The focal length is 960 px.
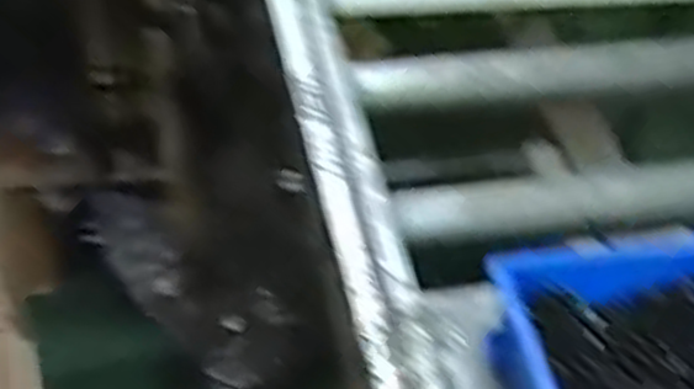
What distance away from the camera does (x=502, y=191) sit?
2.275 ft

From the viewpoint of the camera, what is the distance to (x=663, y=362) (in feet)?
1.71

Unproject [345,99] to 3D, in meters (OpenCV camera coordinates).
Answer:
(0.000, -0.070, 0.727)

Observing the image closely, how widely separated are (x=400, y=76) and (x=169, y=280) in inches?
27.16

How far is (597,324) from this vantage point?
540mm

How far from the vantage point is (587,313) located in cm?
54.3

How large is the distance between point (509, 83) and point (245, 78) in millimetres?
567

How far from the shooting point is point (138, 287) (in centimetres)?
135.2

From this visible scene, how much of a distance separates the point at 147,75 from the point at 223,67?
3.90 inches

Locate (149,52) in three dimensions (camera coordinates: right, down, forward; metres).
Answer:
(-0.235, -0.169, 1.189)

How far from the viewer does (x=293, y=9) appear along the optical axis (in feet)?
2.55

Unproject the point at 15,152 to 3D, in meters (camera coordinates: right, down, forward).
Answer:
(-0.421, -0.052, 1.258)

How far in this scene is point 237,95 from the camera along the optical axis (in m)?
1.29

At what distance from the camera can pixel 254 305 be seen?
1.38 m

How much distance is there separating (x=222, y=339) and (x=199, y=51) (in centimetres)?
42.6

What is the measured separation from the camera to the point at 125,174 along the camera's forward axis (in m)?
1.27
